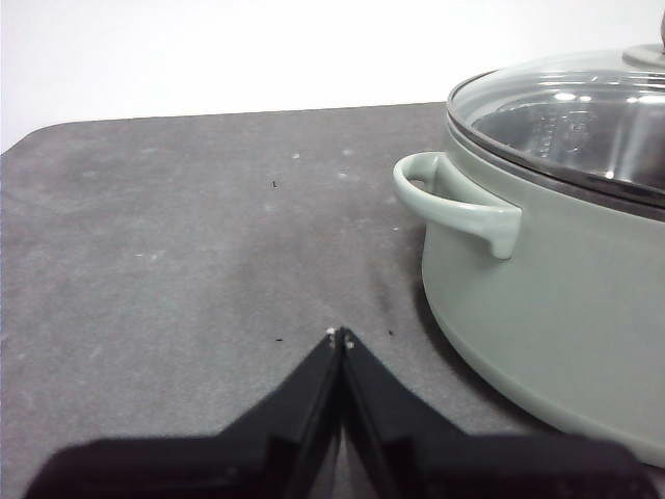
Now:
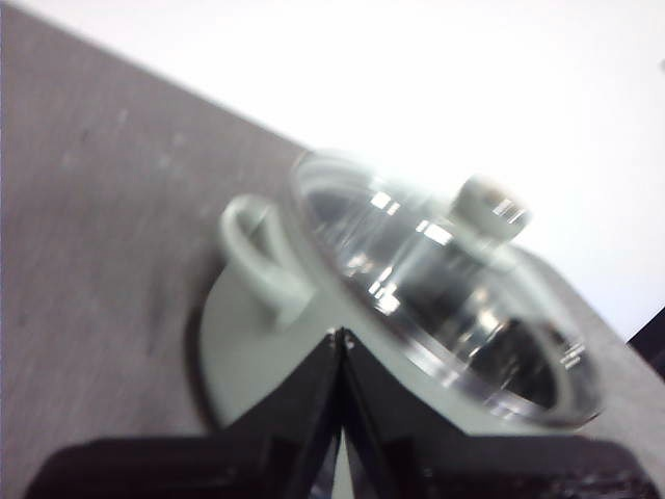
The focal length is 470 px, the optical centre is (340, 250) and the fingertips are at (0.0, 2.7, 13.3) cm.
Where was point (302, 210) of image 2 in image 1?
[474, 136]
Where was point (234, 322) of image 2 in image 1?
[453, 276]
